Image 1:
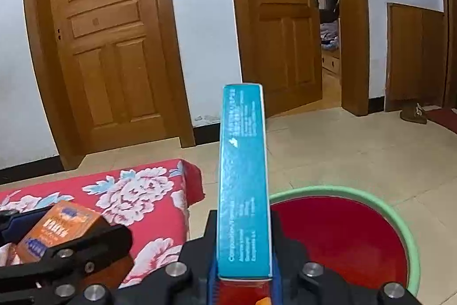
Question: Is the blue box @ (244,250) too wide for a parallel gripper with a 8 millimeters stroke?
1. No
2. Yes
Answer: 2.

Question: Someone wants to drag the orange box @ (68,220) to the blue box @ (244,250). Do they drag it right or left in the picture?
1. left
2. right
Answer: 2.

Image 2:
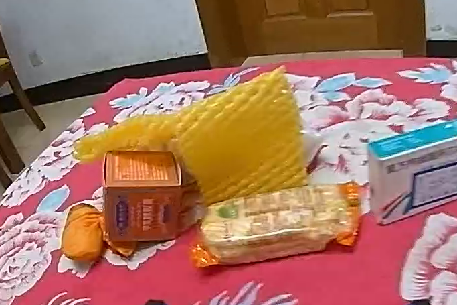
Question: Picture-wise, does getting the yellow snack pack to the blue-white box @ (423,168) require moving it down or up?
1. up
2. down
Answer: 1.

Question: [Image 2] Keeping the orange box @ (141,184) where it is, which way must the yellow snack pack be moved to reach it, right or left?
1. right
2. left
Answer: 2.

